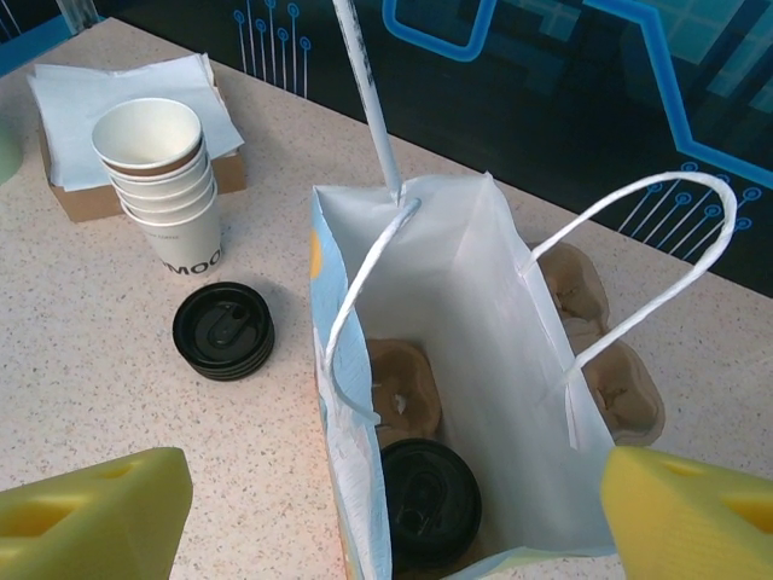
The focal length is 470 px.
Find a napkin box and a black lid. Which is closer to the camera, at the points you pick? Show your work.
Napkin box: at (98, 202), depth ~ 53.7 cm
Black lid: at (224, 325), depth ~ 45.9 cm
Comparison: 45.9 < 53.7
Closer to the camera: black lid
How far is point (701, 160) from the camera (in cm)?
53.4
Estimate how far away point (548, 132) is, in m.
0.592
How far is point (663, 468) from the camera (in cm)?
7.8
